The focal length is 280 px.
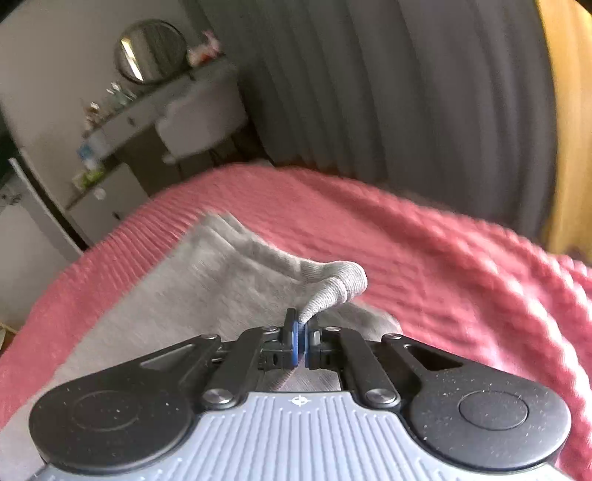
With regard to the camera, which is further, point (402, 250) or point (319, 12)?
point (319, 12)

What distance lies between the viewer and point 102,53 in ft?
3.420

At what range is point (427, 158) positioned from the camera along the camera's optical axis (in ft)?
2.697

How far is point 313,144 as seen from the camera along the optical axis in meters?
1.295

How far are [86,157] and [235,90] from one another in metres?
1.000

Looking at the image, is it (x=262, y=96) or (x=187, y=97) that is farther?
(x=262, y=96)

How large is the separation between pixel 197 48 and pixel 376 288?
6.021 ft

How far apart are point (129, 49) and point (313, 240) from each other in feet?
6.168

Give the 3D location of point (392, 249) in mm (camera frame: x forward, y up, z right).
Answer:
(254, -1, 89)

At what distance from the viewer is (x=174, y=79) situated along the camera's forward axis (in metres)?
1.164

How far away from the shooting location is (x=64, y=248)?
139.2cm

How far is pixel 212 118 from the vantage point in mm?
1173

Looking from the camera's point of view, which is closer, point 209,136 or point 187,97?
point 187,97

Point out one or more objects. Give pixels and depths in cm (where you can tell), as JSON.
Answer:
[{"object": "grey pants", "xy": [207, 296]}, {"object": "white chair", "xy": [200, 118], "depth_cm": 113.1}, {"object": "round mirror", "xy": [152, 50]}, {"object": "pink ribbed blanket", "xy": [426, 259], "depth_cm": 23.1}]

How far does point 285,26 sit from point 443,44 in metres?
0.691

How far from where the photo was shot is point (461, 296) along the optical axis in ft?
0.625

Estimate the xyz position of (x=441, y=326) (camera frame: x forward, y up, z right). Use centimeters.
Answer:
(18.1, -5.8, 10.7)

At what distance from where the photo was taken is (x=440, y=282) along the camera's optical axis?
209 millimetres
